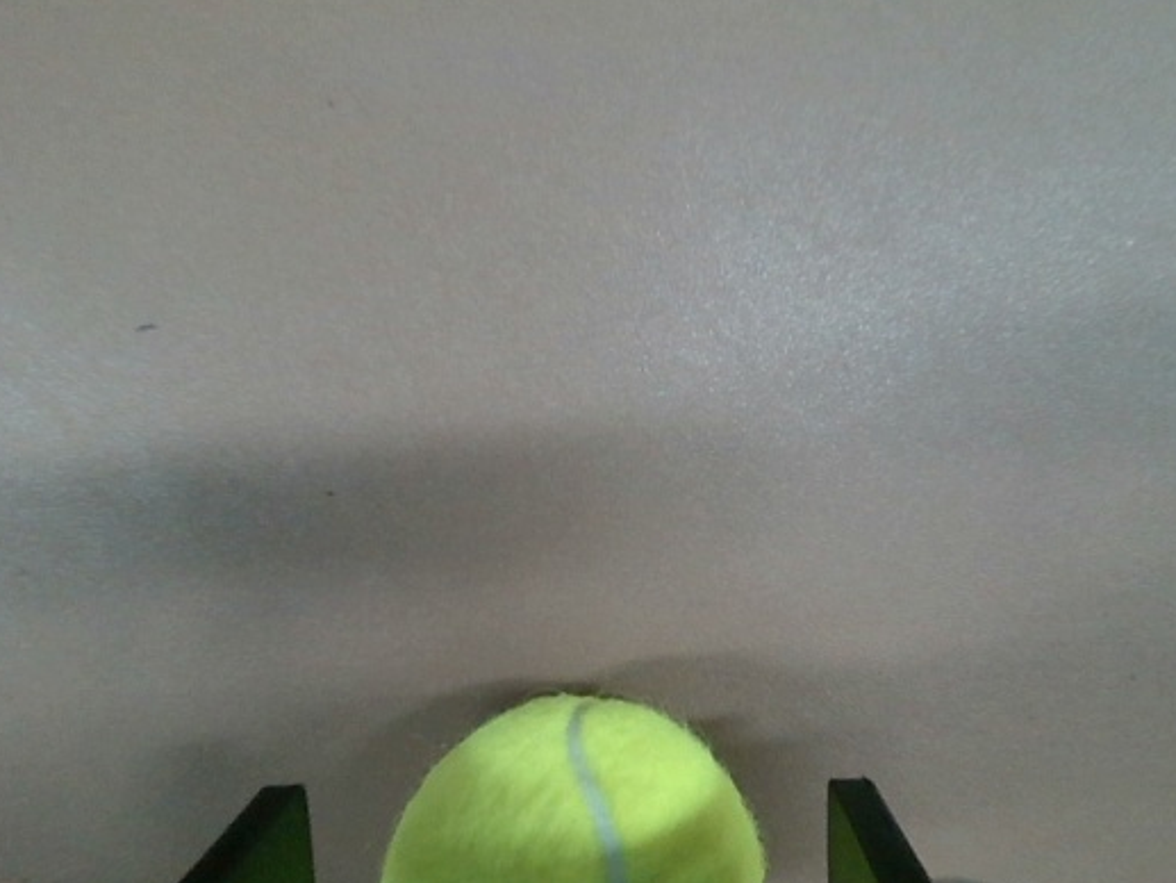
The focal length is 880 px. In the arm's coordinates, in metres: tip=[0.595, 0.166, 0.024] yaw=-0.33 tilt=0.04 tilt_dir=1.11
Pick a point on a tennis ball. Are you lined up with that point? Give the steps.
Tennis ball: pixel (574, 870)
Spot straight below the gripper: (570, 802)
Error right in the picture ≈ 0.002 m
Error up in the picture ≈ 0.005 m (as if seen from straight overhead; perspective puts the point's pixel below the landing spot)
Picture right, in the arm's axes = (cos(yaw), sin(yaw)) = (cos(-0.33), sin(-0.33)) = (0.946, -0.324)
Picture up, in the arm's axes = (-sin(yaw), cos(yaw)) = (0.324, 0.946)
Move = error right * picture right + error up * picture up = 0.002 * (0.946, -0.324) + 0.005 * (0.324, 0.946) = (0.004, 0.004) m
Target = tip + move = (0.595, 0.166) + (0.004, 0.004) = (0.599, 0.170) m
Distance to move = sqrt(0.004^2 + 0.004^2) = 0.006 m
Lined up (within 0.02 m)? 0.006 < 0.02, so yes
